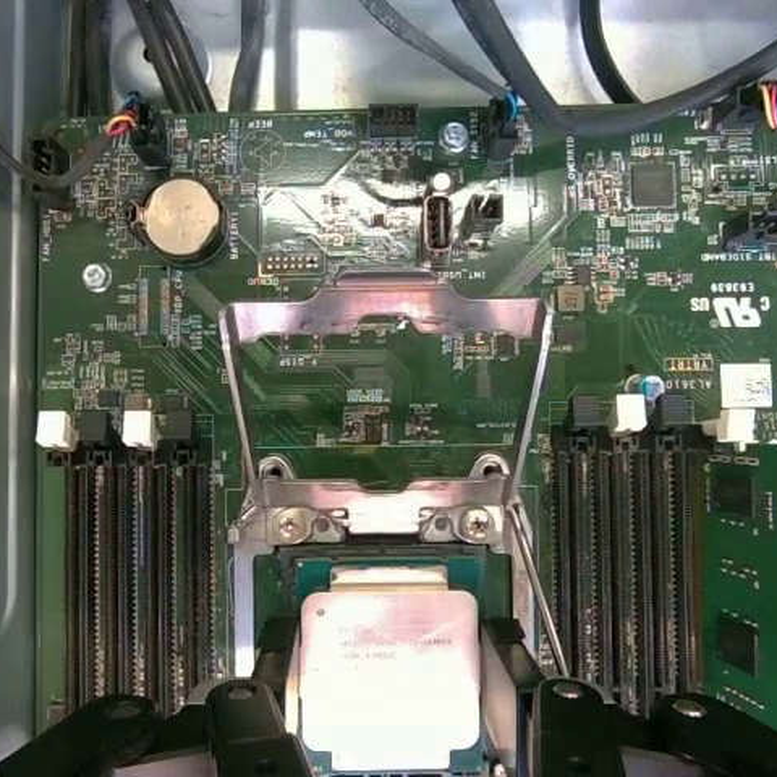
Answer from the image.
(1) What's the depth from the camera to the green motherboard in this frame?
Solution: 17 centimetres
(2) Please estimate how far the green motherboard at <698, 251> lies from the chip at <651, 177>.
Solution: 2 centimetres
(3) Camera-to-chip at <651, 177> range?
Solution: 17 centimetres
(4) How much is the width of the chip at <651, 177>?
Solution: 1 centimetre
